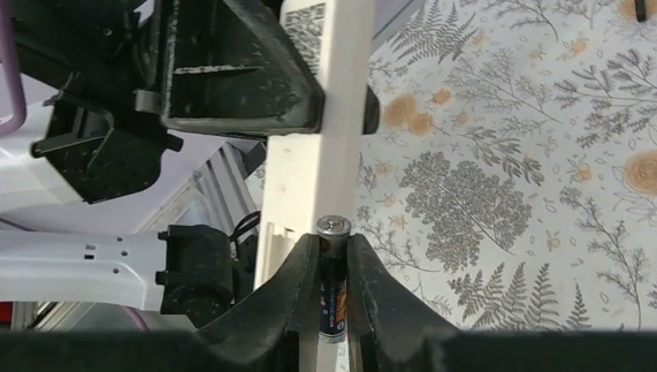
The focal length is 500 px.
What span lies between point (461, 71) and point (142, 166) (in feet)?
1.248

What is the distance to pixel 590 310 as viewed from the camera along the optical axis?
0.375m

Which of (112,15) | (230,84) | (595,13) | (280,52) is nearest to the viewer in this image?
(280,52)

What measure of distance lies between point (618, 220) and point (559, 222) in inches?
1.76

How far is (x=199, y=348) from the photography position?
0.110ft

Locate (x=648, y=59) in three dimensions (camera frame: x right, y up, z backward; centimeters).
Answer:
(28.6, 11.3, -43.6)

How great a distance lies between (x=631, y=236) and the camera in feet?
1.248

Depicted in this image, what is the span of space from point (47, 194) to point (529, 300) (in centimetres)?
37.4

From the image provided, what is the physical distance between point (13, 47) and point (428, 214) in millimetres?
375

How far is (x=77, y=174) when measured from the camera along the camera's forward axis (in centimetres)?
32.8

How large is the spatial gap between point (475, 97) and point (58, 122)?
400 mm

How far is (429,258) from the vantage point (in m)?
0.481

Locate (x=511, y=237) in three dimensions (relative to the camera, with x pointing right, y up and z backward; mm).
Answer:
(163, -46, -440)

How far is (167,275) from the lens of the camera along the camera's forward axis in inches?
17.93

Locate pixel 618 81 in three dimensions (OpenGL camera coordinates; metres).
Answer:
(0.263, 0.095, -0.443)

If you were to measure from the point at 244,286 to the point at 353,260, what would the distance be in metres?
0.430

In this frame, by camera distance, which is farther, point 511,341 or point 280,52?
point 280,52

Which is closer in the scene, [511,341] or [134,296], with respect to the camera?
[511,341]

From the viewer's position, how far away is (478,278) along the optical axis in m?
0.441

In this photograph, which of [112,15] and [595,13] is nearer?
[112,15]

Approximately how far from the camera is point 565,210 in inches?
16.58

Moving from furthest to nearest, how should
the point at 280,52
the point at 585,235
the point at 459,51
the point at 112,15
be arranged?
1. the point at 459,51
2. the point at 585,235
3. the point at 112,15
4. the point at 280,52

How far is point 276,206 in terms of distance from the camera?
0.189m
